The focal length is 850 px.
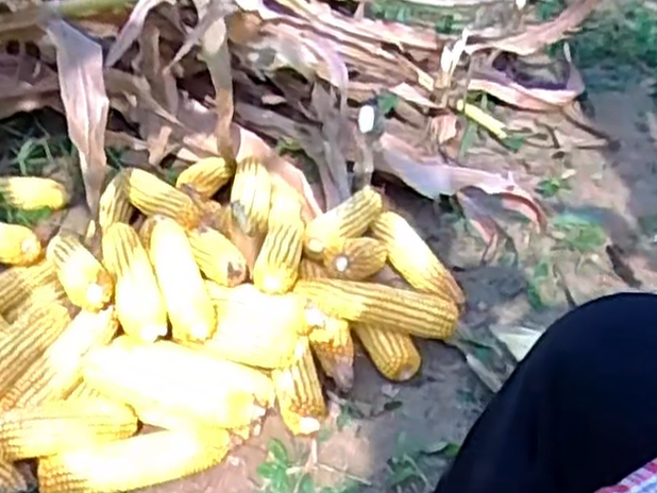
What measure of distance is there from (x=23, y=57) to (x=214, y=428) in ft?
2.762

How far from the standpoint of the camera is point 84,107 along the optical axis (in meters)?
1.056

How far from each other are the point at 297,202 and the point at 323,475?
45.5cm

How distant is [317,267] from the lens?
110.6cm

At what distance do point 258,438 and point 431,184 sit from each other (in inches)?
19.52

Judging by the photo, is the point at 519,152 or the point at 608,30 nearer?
the point at 519,152

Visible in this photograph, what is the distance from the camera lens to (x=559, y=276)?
3.943 feet

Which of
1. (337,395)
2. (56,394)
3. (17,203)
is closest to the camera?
(56,394)

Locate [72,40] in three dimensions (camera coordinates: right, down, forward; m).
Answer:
(-0.328, -0.264, 1.088)

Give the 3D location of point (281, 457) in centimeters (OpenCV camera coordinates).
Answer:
(-5.2, 23.4, 93.0)

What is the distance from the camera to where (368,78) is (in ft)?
4.923

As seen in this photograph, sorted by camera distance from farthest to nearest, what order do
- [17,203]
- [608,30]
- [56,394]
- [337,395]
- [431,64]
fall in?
1. [608,30]
2. [431,64]
3. [17,203]
4. [337,395]
5. [56,394]

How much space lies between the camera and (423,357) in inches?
42.18

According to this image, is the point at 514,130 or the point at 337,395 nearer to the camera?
the point at 337,395

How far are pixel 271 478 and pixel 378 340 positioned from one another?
0.224 m

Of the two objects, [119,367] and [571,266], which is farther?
[571,266]

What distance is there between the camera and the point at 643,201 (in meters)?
1.371

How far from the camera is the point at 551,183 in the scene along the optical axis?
1384 mm

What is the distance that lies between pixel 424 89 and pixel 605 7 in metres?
0.604

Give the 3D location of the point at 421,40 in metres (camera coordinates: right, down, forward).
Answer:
(0.176, -0.389, 1.621)

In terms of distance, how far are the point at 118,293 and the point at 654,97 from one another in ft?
3.619

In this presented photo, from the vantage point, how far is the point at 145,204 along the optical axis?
1.215 metres

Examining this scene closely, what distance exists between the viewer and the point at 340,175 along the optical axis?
133.1 centimetres
